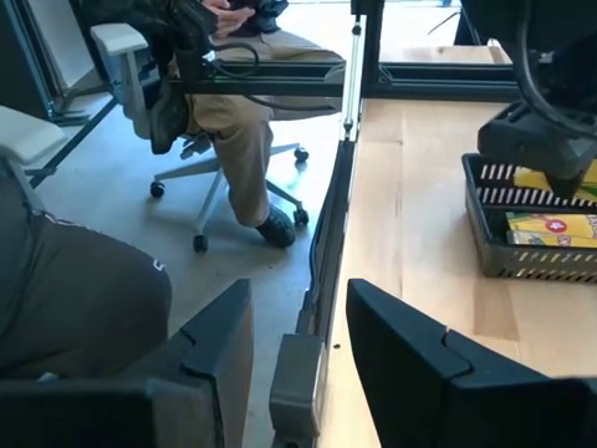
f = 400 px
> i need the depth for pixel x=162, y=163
190.4 centimetres.
